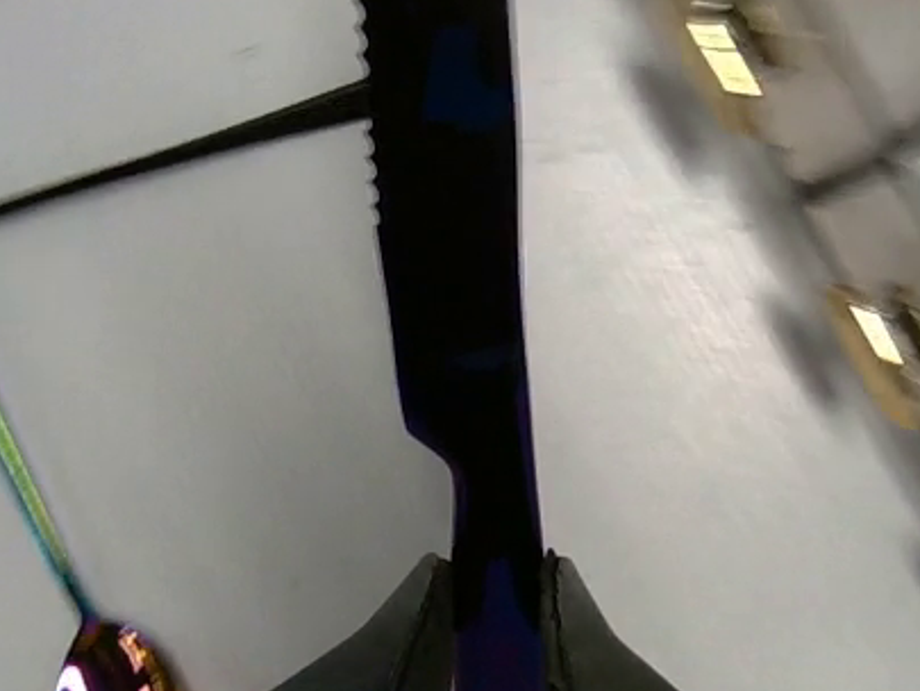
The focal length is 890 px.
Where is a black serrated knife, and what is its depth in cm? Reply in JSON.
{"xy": [437, 32], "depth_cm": 10.5}
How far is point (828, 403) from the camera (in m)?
0.248
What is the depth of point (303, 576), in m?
0.258
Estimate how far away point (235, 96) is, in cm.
23.6
